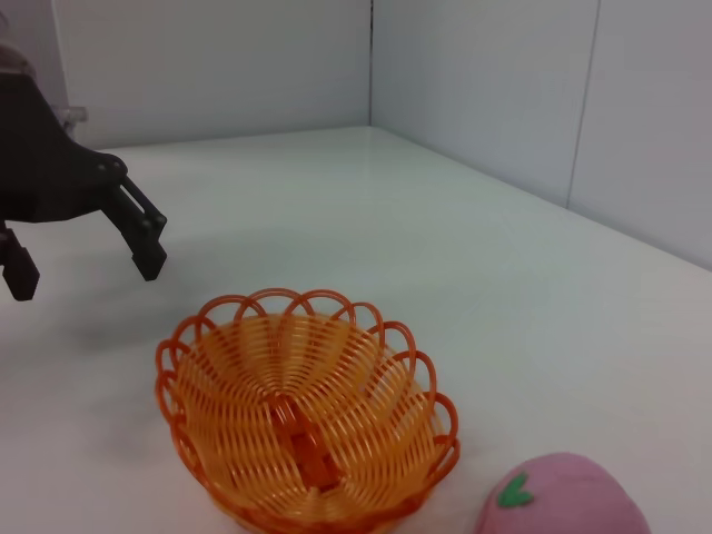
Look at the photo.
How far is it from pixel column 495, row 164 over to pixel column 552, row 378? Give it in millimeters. 428 millimetres.
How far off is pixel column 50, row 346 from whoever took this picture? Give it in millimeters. 413 millimetres.
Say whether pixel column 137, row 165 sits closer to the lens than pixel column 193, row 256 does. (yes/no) No.
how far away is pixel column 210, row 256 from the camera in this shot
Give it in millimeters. 543 millimetres.
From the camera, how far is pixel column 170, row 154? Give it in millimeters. 833 millimetres.
